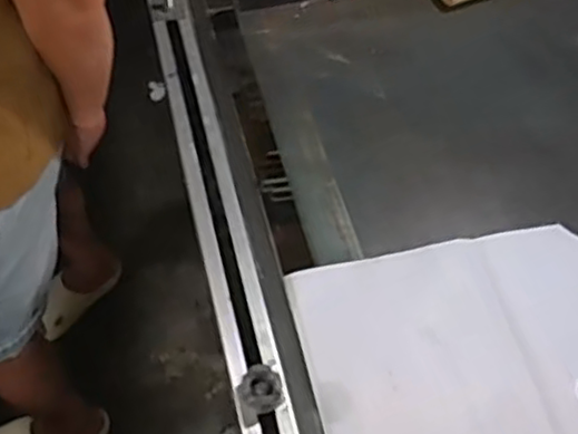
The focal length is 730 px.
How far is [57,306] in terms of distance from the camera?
4.705 ft

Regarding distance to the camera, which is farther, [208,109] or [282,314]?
[208,109]

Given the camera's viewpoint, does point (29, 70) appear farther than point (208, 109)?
No

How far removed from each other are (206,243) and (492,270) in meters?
0.300

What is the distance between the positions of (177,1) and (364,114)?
0.929 ft

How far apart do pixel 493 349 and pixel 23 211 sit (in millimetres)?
540

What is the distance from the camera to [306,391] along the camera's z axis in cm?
70.0

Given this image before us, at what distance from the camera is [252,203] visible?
0.794 meters

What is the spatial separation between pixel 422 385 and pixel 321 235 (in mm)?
188

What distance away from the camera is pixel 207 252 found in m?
0.756

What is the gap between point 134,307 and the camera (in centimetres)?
157.6

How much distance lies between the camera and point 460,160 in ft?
2.842

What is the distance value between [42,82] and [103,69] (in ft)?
0.221

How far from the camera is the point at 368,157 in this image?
861mm

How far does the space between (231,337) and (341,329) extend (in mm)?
113

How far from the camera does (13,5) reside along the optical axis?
62.5 cm

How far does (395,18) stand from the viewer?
0.984 metres

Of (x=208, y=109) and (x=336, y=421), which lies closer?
(x=336, y=421)

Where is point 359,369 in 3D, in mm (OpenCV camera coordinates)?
(67, 146, 721)

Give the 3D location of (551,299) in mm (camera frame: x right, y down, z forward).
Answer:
(269, 83, 767)

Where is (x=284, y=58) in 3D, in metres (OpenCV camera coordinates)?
(-0.006, -0.203, 0.916)
